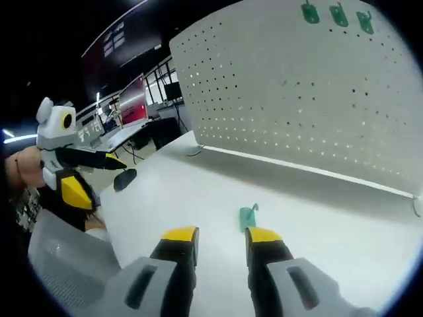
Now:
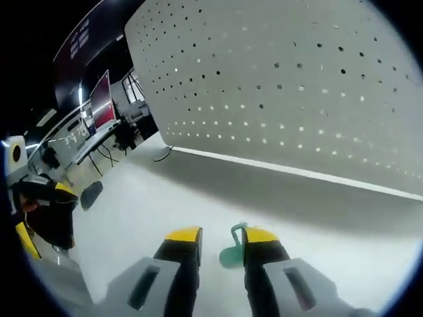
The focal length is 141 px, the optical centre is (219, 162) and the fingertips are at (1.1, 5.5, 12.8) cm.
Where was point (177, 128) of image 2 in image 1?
[211, 131]
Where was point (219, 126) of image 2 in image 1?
[245, 132]
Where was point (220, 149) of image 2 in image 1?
[244, 149]
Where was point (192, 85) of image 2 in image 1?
[228, 101]
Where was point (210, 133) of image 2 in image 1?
[238, 137]
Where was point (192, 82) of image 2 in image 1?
[228, 100]
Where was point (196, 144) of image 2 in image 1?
[224, 145]
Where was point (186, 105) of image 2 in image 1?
[220, 115]
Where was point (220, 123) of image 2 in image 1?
[246, 130]
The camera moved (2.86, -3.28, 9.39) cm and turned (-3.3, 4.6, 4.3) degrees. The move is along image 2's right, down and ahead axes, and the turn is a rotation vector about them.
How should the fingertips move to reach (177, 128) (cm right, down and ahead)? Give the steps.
Same point in image 1: (211, 131)
Lens distortion: too large to triangulate
Depth ≈ 27.9 cm
Right of the camera ≈ -8.9 cm
Down from the camera ≈ -7.1 cm
From the fingertips = (right, down, depth) - fingertips = (-8.9, -7.1, 27.9) - (1.1, 5.5, 12.8) = (-10.0, -12.6, 15.1) cm
Between the fingers? no
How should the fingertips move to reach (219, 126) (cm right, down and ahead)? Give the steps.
Same point in image 1: (245, 132)
Lens distortion: too large to triangulate
Depth ≈ 21.8 cm
Right of the camera ≈ -0.1 cm
Down from the camera ≈ -5.7 cm
From the fingertips = (right, down, depth) - fingertips = (-0.1, -5.7, 21.8) - (1.1, 5.5, 12.8) = (-1.2, -11.2, 9.0) cm
Between the fingers? no
